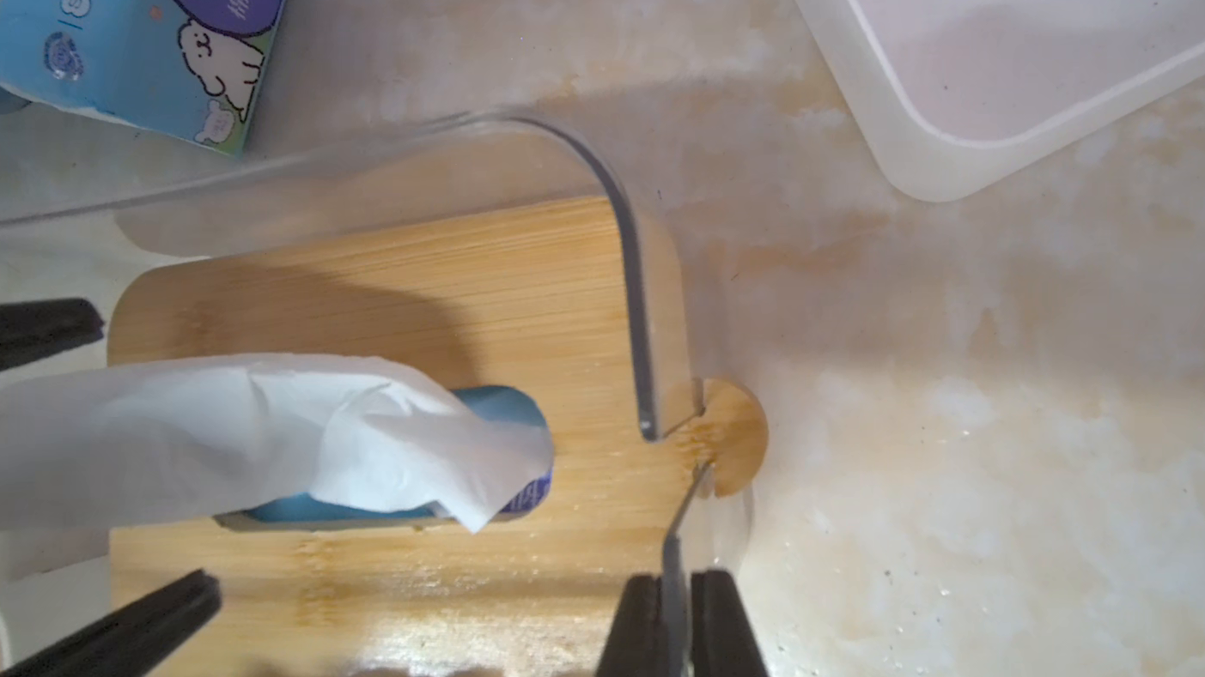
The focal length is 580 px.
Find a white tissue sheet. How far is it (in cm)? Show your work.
Location: (172, 440)
Edges: (246, 354), (246, 508)
Size in the image = 508 − 354 = 154 px
Real size ≈ 3.2 cm
Depth = focal length × real size ÷ size in the image = 580 × 3.2 ÷ 154 = 12.1 cm
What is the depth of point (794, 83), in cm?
19.2
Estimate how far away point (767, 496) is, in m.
0.186
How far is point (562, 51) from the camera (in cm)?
21.5
